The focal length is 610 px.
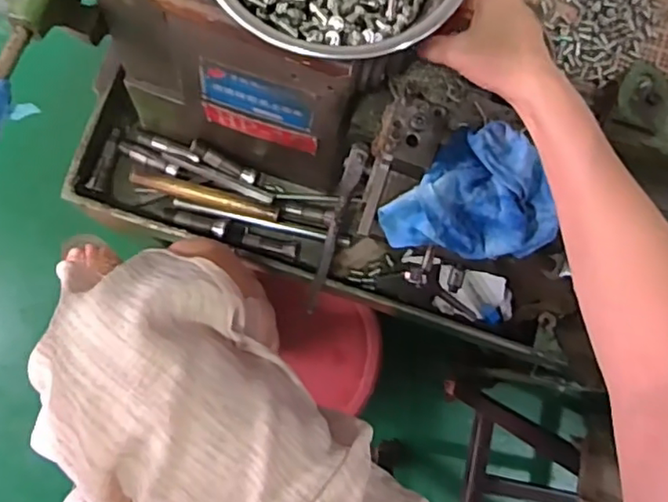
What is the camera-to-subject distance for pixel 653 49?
0.708 metres

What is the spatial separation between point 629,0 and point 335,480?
62.9 cm

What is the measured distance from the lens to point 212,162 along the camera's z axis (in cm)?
65.9

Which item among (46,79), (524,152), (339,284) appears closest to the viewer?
(524,152)

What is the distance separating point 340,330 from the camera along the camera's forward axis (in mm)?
974

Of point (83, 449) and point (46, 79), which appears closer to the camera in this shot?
point (83, 449)

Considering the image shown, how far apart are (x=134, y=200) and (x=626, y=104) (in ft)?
1.625

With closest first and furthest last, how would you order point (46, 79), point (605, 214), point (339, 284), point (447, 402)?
point (605, 214) → point (339, 284) → point (447, 402) → point (46, 79)

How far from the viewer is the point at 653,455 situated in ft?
0.950

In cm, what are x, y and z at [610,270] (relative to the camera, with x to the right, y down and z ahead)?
(16.0, 1.1, 35.5)

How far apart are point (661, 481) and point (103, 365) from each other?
33.4cm

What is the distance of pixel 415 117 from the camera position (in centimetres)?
44.6

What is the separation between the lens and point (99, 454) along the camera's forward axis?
1.340 ft

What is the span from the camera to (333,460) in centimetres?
45.6

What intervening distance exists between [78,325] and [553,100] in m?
0.349

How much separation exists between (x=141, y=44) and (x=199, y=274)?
204 mm

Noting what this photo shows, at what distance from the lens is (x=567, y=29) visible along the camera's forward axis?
2.295 feet

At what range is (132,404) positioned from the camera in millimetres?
409

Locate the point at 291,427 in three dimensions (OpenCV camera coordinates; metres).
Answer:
(-0.032, 0.131, 0.452)

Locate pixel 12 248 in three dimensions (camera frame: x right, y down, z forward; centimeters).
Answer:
(-74.3, -0.6, 141.1)

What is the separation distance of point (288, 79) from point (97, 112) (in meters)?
0.286

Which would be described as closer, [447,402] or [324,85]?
[324,85]

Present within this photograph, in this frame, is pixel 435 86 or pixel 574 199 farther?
pixel 435 86
